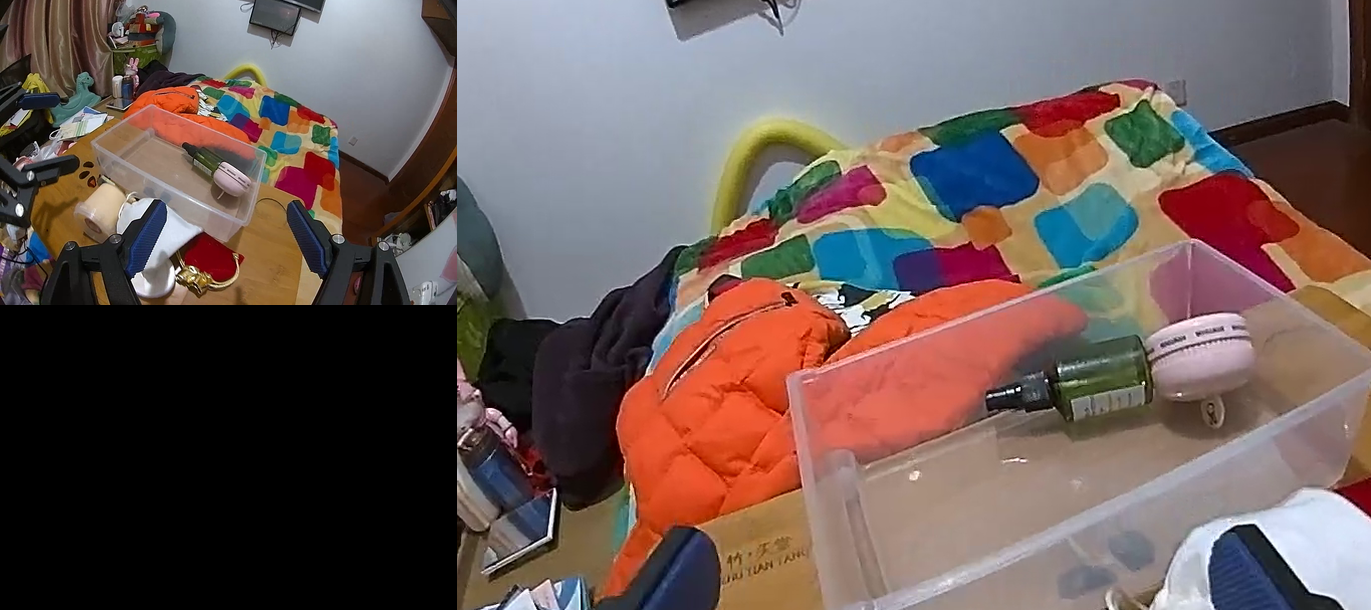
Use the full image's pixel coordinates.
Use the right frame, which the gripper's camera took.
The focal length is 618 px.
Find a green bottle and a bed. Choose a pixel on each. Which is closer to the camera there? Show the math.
Green bottle: at (1093, 386), depth ≈ 33.4 cm
Bed: at (1067, 193), depth ≈ 81.9 cm
Depths: 33.4 < 81.9
Answer: green bottle
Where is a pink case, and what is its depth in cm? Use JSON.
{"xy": [1198, 359], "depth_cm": 30.3}
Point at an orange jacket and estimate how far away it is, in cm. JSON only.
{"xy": [726, 394], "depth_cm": 44.4}
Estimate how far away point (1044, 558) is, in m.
0.21
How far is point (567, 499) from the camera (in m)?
0.82
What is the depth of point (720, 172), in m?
1.58
